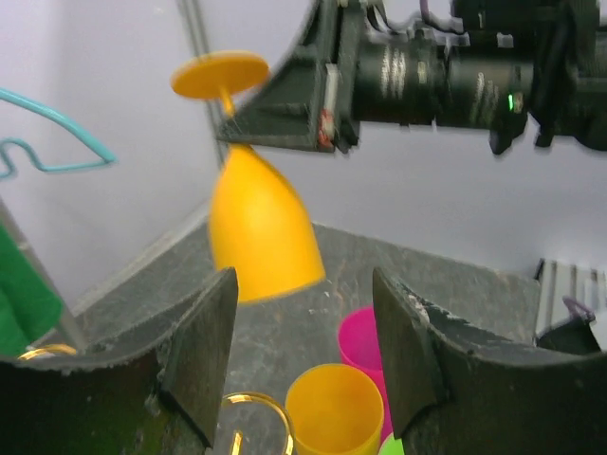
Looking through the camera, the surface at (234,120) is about 0.269 m away.
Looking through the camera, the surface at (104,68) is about 0.630 m away.
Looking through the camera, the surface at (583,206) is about 0.592 m away.
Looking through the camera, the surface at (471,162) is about 0.642 m away.
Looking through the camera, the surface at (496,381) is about 0.051 m away.
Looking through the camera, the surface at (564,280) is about 0.619 m away.
